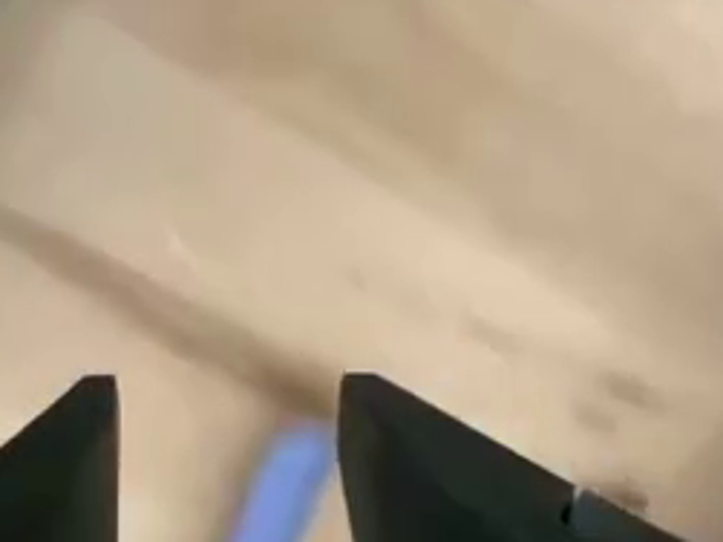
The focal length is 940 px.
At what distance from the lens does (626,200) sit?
0.199m

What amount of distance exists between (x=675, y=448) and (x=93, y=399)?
0.154 m

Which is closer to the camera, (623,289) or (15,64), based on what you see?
(15,64)

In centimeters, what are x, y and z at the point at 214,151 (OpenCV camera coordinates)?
(-3.1, -2.5, 19.1)

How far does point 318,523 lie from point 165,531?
3.6 cm

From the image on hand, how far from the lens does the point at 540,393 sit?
0.210 m

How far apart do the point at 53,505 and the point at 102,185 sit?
0.436 ft

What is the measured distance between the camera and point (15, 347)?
20.3 centimetres

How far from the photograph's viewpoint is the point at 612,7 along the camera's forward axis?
0.614 feet

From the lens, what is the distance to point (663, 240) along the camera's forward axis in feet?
0.661

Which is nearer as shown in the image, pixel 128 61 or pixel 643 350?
pixel 128 61

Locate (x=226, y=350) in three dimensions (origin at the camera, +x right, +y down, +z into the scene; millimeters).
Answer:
(-30, 17, 205)

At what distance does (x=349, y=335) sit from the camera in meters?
0.205

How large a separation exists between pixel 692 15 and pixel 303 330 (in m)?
0.096

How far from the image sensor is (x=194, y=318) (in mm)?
203

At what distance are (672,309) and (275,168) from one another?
0.085 metres

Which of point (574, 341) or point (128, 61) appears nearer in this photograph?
point (128, 61)

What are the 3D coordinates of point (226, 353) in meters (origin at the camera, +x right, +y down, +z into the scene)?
(-0.030, 0.018, 0.205)

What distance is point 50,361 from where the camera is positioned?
0.205 m

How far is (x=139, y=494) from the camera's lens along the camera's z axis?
216mm

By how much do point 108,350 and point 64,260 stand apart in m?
0.023
